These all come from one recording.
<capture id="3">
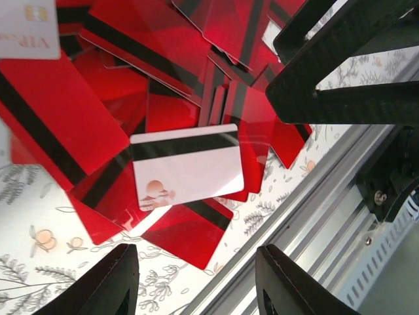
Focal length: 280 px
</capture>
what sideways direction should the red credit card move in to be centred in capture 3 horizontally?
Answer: right
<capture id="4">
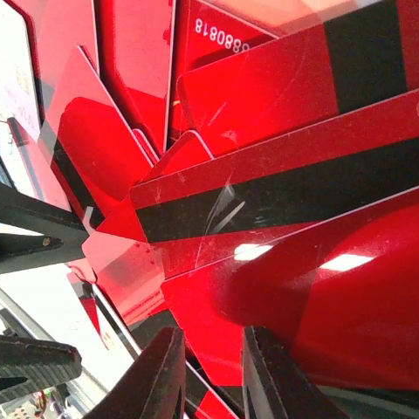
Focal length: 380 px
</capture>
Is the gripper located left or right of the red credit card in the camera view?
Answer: left
